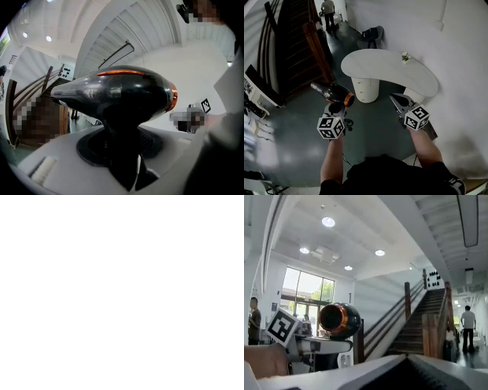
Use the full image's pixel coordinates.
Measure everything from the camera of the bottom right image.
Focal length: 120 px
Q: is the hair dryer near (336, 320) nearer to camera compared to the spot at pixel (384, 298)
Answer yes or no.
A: yes
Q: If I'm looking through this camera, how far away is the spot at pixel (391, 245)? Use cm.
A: 640.4 centimeters
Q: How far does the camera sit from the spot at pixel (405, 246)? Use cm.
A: 612.3 centimeters
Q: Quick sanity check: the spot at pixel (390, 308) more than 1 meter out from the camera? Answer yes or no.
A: yes
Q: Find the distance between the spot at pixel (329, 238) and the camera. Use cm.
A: 641.7 centimeters
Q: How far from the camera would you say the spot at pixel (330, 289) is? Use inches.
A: 358.6 inches
